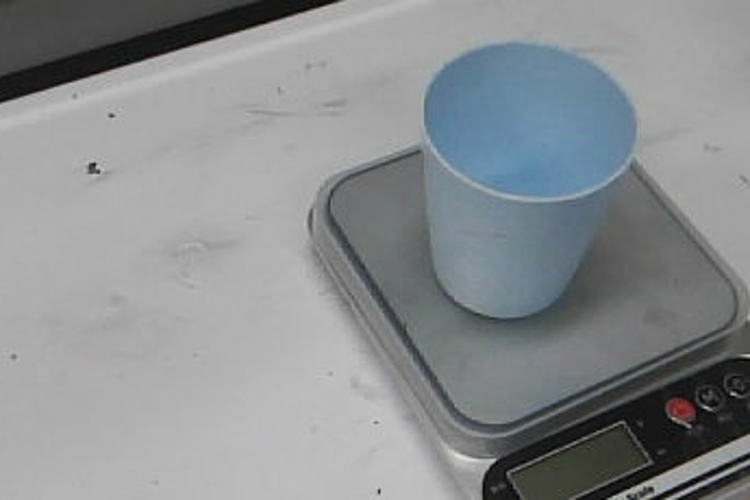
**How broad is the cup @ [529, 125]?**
6.4 cm.

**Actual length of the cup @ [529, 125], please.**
10.0 cm.

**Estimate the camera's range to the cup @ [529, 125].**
40.6 cm.

